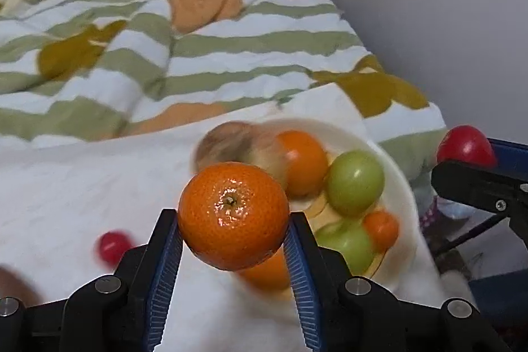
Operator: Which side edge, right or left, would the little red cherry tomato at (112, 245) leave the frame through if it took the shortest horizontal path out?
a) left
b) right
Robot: a
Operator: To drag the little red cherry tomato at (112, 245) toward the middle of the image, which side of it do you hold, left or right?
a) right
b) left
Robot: a
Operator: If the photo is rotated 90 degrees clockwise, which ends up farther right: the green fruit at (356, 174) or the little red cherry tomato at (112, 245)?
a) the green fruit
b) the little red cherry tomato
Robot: a
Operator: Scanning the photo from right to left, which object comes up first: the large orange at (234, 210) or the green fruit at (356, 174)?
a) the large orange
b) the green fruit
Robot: b
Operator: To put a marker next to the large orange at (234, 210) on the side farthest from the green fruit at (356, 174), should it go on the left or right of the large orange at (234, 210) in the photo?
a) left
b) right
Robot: a
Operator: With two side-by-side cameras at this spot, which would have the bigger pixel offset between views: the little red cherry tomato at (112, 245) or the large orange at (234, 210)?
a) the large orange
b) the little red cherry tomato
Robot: a
